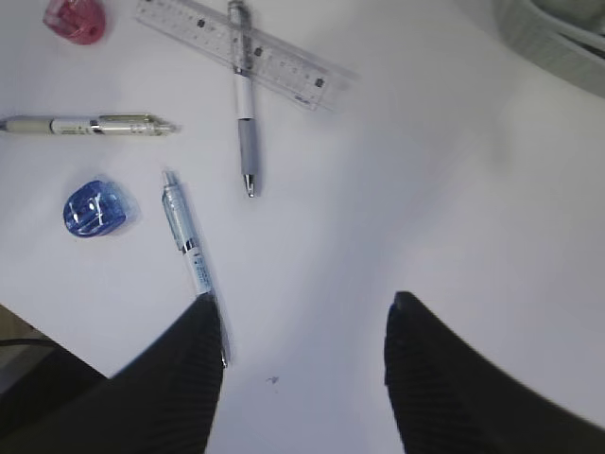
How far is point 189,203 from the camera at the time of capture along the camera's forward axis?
347 mm

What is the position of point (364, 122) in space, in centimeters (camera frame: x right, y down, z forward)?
(4.2, -6.1, 32.4)

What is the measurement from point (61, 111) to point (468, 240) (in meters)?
0.318

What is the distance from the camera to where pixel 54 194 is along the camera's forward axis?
0.366m

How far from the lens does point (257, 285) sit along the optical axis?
0.339 m

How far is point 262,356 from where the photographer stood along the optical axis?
33.9 cm

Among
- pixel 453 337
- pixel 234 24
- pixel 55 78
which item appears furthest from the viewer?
pixel 55 78

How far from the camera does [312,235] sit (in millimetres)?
331

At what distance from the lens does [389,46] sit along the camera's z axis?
1.049 feet

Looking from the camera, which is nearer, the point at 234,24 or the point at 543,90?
the point at 543,90

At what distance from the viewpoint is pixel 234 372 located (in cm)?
34.3

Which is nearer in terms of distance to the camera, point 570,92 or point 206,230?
point 570,92

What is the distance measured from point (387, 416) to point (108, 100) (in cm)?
30.9

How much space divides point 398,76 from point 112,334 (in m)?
0.286

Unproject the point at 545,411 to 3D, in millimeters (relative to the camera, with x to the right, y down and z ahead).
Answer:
(36, 30, 69)

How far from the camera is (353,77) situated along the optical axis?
0.324 m

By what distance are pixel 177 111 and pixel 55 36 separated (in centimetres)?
11.7
